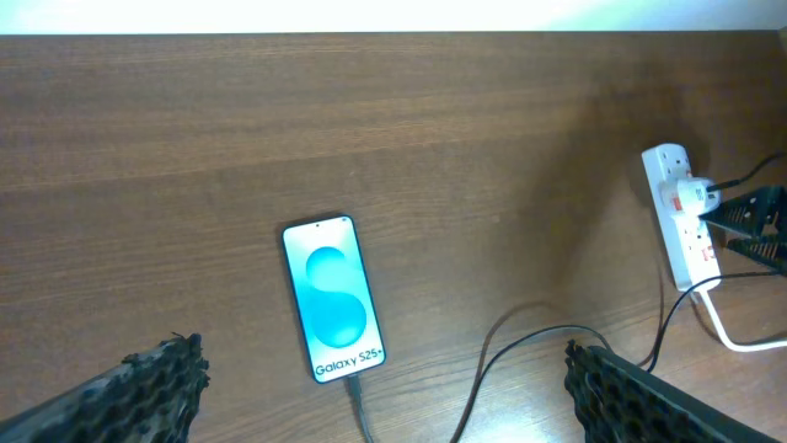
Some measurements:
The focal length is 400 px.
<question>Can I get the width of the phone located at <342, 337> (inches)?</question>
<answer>I'd say 2.9 inches.</answer>
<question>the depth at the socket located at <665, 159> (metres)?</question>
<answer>0.557 metres or so.</answer>
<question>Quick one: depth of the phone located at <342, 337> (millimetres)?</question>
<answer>Approximately 402 millimetres.</answer>
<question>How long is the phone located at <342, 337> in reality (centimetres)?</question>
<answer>around 15.8 centimetres</answer>
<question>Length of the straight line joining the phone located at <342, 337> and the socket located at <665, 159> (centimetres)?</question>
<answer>I'd say 50.5 centimetres.</answer>
